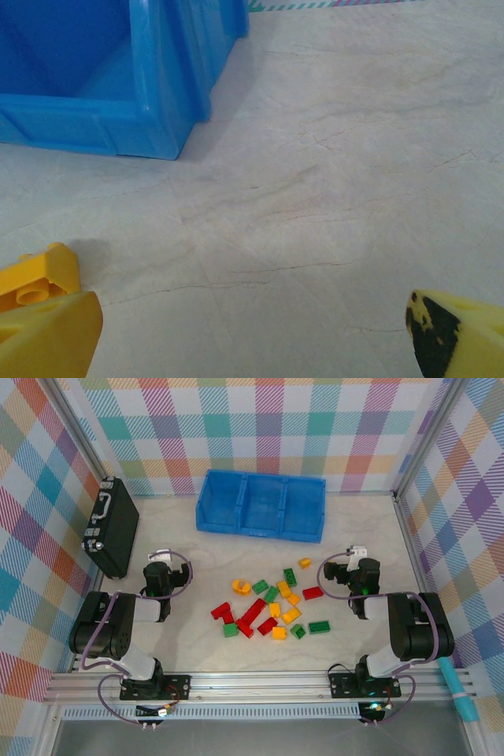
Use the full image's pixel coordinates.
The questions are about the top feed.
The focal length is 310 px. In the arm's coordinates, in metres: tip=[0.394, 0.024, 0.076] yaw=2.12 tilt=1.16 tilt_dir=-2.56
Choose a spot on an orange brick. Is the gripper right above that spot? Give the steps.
Orange brick: pixel (36, 280)
Going straight down, the gripper lands at: (264, 354)
Offset right in the image ≈ -0.102 m
Offset up in the image ≈ 0.026 m
Image right, in the arm's axes = (cos(yaw), sin(yaw)) = (cos(2.12), sin(2.12)) = (-0.522, 0.853)
Image up, in the arm's axes = (-sin(yaw), cos(yaw)) = (-0.853, -0.522)
Move = offset right × image right + offset up × image up = -0.102 × (-0.522, 0.853) + 0.026 × (-0.853, -0.522) = (0.031, -0.101) m
Target = tip + move = (0.394, 0.024) + (0.031, -0.101) = (0.425, -0.077) m
Length of the move = √(0.031² + (-0.101)²) = 0.106 m
Lined up (within 0.02 m)? 0.106 ≥ 0.02, so no
